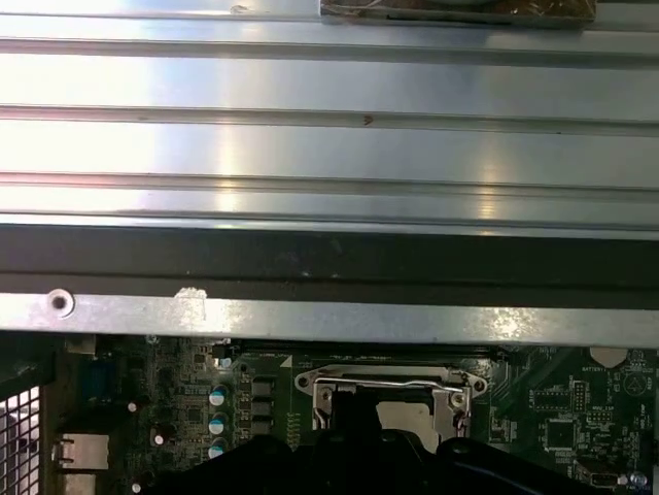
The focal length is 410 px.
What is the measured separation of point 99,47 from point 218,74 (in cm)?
7.4

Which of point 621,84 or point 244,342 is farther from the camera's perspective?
point 621,84

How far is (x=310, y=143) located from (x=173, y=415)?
0.561ft

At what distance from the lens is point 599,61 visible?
0.242 meters

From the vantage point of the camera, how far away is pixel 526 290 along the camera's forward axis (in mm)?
69

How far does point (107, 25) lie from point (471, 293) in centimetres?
27.3

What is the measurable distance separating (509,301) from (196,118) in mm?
224

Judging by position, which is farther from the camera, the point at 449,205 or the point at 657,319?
the point at 449,205

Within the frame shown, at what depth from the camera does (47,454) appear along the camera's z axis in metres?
0.186

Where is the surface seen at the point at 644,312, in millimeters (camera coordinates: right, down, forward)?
(54, 10, 69)

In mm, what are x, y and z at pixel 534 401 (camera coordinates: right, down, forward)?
(112, 80, 218)

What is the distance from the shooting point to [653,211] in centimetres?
23.9

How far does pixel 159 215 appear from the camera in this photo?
9.64 inches

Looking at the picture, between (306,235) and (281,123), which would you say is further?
(281,123)

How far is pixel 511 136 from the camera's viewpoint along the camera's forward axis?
243 millimetres

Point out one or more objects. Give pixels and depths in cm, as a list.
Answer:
- case wall (330, 320): 7.0 cm

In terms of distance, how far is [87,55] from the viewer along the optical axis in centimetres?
24.3

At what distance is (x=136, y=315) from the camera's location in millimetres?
70
